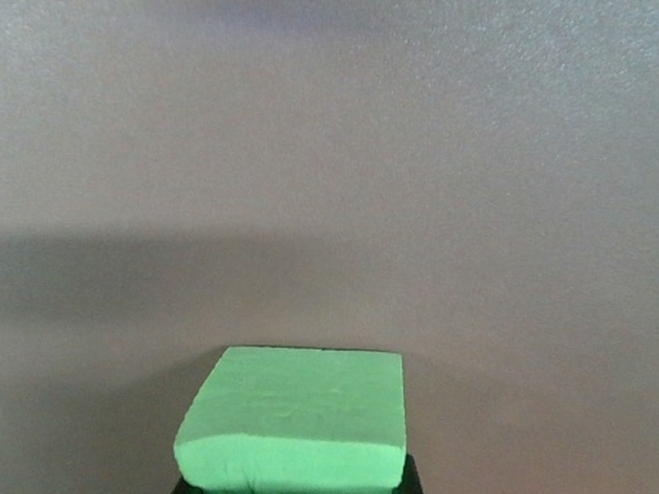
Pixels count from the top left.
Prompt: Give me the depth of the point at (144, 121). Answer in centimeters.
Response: 18.1 cm

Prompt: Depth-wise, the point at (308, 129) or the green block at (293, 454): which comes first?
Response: the green block at (293, 454)

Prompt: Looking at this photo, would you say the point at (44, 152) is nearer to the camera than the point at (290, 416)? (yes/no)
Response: no

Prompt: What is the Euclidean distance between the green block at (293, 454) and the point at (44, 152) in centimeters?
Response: 13.1 cm

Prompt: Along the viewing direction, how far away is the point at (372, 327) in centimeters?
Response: 18.9 cm

